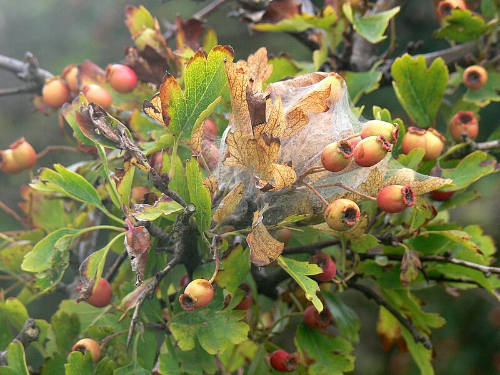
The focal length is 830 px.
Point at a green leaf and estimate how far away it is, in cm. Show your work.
Location: (194, 92)
Opposite edges: (170, 130), (225, 45)
Apparent size = √((225 − 170)² + (130 − 45)²) = 101 px
Real size ≈ 3.0 cm
Depth = focal length × real size / apparent size = 830 × 3.0 / 101 = 24.7 cm
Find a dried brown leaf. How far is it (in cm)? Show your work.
Location: (262, 243)
Opposite edges: (254, 212), (268, 264)
Apparent size = √((268 − 254)² + (264 − 212)²) = 54 px
Real size ≈ 1.6 cm
Depth = focal length × real size / apparent size = 830 × 1.6 / 54 = 24.6 cm
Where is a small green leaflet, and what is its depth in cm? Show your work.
Location: (303, 277)
Opposite edges: (280, 255), (322, 309)
Apparent size = √((322 − 280)² + (309 − 255)²) = 68 px
Real size ≈ 2.1 cm
Depth = focal length × real size / apparent size = 830 × 2.1 / 68 = 25.6 cm
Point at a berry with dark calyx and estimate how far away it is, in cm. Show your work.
Location: (371, 150)
Opposite edges: (354, 160), (389, 142)
Apparent size = √((389 − 354)² + (160 − 142)²) = 39 px
Real size ≈ 1.1 cm
Depth = focal length × real size / apparent size = 830 × 1.1 / 39 = 23.4 cm
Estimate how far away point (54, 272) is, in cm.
27.8
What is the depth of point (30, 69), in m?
0.364
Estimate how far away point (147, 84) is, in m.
0.339
